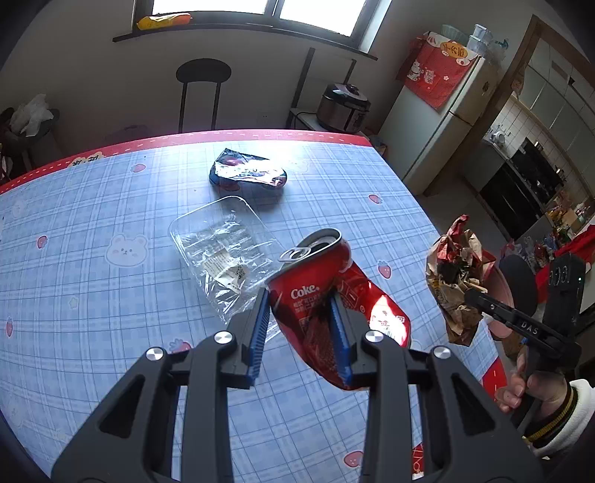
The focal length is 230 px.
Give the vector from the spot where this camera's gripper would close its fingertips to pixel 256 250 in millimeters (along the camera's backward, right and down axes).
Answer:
(-164, -53, -20)

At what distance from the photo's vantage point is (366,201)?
416 millimetres

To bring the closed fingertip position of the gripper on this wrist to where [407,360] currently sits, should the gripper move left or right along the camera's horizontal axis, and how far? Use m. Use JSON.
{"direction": "right", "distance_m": 0.040}

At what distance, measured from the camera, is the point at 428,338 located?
0.923 ft

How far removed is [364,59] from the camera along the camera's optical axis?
115.0 cm

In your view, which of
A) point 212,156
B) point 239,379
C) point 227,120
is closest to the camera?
point 239,379

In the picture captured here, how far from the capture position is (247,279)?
0.861 ft

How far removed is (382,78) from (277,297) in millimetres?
1870

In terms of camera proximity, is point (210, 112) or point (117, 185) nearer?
point (117, 185)

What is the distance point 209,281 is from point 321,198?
0.231 m

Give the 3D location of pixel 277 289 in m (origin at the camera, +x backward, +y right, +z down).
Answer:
(-0.113, -0.010, 0.025)

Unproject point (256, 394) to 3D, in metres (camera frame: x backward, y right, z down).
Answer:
(-0.195, -0.043, 0.162)

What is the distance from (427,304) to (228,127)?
4.482 feet

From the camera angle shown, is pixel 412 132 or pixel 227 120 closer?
pixel 227 120

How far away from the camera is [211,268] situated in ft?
0.839

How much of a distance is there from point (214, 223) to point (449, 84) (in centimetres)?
164.7

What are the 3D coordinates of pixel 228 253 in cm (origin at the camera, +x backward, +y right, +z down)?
(-27.9, -8.6, 1.8)

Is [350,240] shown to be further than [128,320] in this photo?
Yes

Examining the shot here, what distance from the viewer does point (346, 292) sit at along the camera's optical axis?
0.401 feet

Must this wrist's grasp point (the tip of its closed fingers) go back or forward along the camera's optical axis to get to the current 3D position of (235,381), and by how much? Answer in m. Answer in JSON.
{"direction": "back", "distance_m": 0.067}

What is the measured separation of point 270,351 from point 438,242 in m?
0.237

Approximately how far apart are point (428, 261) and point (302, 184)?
9.66 inches

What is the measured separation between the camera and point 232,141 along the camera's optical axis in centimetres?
42.0

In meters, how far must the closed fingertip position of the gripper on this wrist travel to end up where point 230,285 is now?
0.139

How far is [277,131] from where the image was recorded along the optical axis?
0.485 meters

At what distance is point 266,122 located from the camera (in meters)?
1.338

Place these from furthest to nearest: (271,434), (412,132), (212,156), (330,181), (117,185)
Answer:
(412,132)
(330,181)
(212,156)
(117,185)
(271,434)
